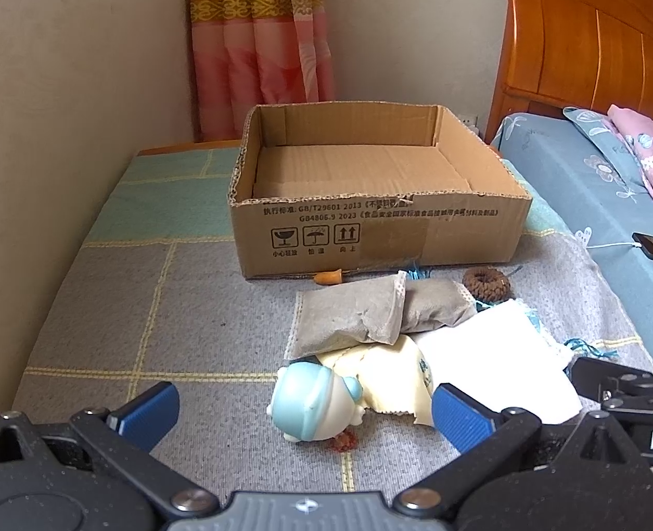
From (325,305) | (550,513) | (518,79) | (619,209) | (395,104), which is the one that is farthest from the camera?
(518,79)

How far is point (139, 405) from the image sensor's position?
0.105 m

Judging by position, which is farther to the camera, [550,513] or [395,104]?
[395,104]

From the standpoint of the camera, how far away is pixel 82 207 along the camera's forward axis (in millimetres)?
377

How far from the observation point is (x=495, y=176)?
0.358 meters

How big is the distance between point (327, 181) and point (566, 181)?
72.3 cm

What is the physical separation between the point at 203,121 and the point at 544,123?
1007 millimetres

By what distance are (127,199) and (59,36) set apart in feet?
0.723

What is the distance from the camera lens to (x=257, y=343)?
27.8cm

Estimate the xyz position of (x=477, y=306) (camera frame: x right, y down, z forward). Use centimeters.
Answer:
(12.1, 3.1, 29.3)

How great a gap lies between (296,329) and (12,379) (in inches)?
9.82

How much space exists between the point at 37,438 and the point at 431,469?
0.212 metres

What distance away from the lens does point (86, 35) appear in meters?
0.338

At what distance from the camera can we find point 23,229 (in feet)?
0.883

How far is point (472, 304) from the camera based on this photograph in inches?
11.38

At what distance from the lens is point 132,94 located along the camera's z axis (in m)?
0.499

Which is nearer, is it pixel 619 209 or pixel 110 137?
pixel 110 137

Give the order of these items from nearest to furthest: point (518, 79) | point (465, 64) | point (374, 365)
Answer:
point (374, 365), point (518, 79), point (465, 64)

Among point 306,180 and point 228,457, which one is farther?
point 306,180

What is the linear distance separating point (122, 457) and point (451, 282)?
0.294 meters

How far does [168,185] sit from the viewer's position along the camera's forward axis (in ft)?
1.449

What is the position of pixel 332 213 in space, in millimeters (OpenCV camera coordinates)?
(5, -38, 287)

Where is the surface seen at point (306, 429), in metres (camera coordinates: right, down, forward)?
(-0.010, 0.089, 0.199)
